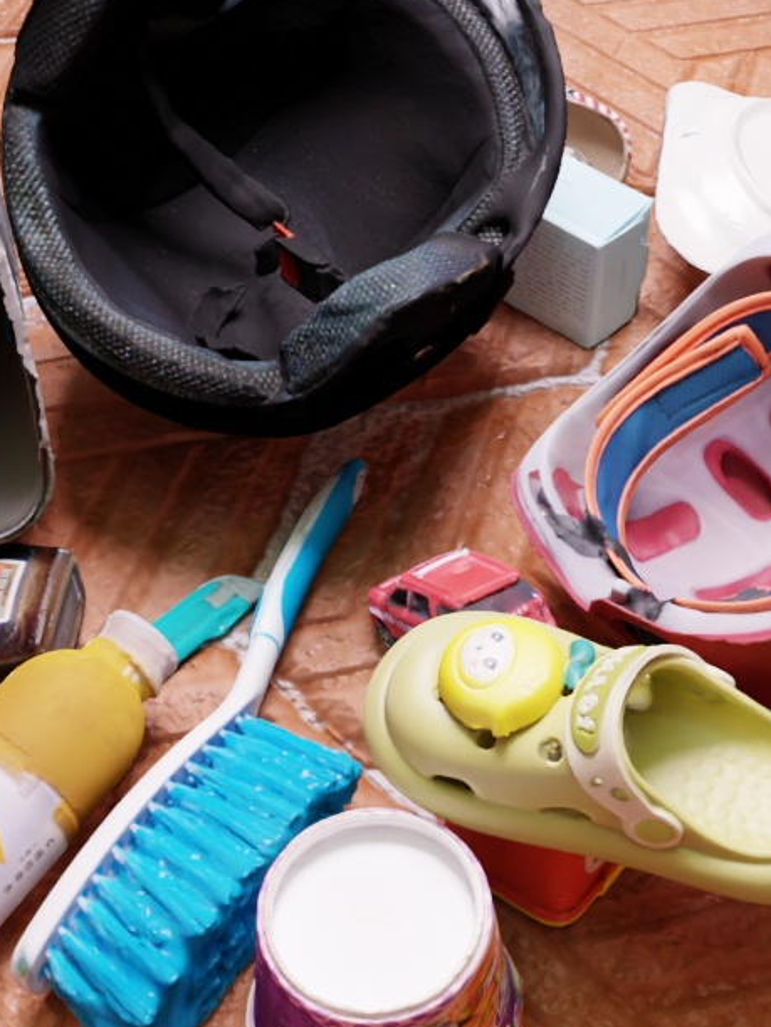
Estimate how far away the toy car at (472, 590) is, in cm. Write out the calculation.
Edge pixels: (369, 614), (540, 592)
Actual size: about 7.6 cm
Size in pixels = sqrt((540 - 369)^2 + (614 - 592)^2) = 172 px
Focal length: about 1540 px
Depth = focal length * actual size / size in pixels = 1540 * 7.6 / 172 = 68.0 cm
